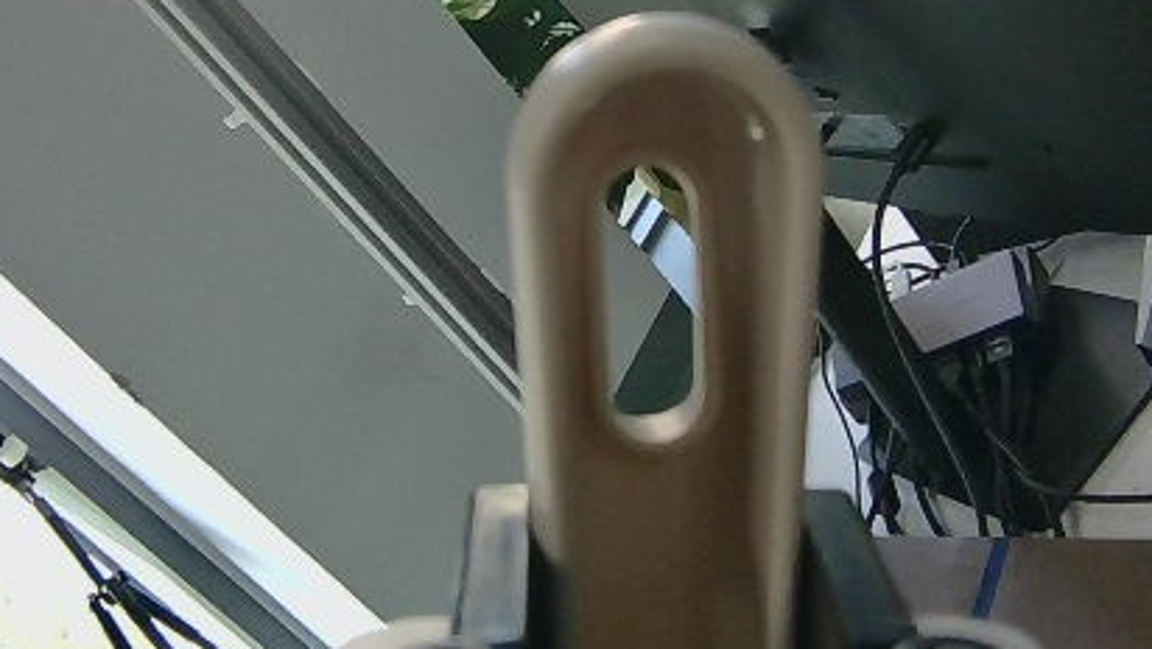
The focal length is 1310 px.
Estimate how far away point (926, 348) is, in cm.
85.3
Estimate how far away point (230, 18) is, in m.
0.657
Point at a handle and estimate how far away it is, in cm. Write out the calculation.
Pixel: (666, 513)
Edge pixels: (527, 458), (801, 458)
Size in the image = 801 - 527 = 274 px
Actual size ≈ 2.8 cm
Depth = focal length · actual size / size in the image = 1310 · 2.8 / 274 = 13.4 cm
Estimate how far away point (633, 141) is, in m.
0.124
